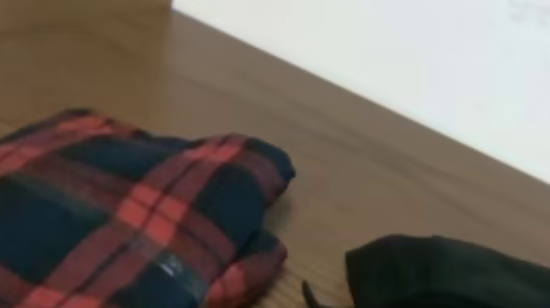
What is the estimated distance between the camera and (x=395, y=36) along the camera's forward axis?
647 mm

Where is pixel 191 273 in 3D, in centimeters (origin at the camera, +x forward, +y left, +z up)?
(30.9, 3.7, -5.5)

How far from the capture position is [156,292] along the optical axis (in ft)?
0.95

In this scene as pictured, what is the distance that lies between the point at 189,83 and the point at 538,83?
12.11 inches

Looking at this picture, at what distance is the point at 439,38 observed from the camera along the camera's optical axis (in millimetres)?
624

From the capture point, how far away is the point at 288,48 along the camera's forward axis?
28.07 inches

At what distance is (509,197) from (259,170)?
10.37 inches

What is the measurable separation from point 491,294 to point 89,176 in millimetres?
210

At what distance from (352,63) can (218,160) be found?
0.33 m

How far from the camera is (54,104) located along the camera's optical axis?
0.52 m

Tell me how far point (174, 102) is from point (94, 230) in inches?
10.84

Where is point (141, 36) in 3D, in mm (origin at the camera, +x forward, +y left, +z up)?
(682, 124, 110)

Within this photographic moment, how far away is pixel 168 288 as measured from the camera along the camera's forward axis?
0.30m

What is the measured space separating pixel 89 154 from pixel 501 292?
0.745 ft

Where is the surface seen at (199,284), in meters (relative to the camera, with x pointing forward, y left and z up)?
(0.311, 0.034, -0.060)

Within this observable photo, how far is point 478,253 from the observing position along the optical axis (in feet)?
1.28

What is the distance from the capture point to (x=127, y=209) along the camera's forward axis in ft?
1.05

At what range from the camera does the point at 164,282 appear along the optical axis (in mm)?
297
